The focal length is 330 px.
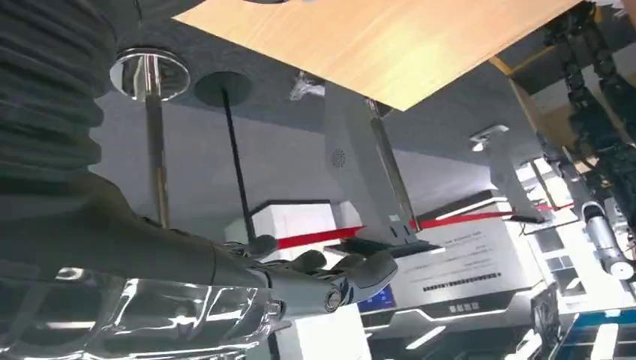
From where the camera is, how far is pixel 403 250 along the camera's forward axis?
4.363 ft

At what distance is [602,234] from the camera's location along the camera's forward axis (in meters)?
1.62

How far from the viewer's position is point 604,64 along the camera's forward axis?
1.76m

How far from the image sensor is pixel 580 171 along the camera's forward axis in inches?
73.77

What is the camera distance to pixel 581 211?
1671 millimetres

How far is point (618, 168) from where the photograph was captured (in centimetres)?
166.0

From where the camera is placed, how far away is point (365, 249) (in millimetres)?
1402
